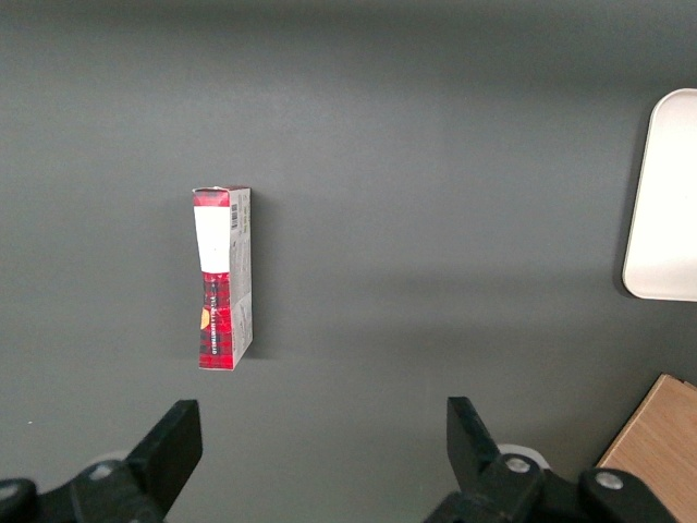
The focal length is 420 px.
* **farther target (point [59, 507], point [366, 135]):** Point [366, 135].
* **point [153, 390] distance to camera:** 0.570 meters.
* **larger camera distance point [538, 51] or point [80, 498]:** Point [538, 51].
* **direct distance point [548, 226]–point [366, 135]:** 0.253 meters.
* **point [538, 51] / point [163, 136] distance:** 0.450 meters.
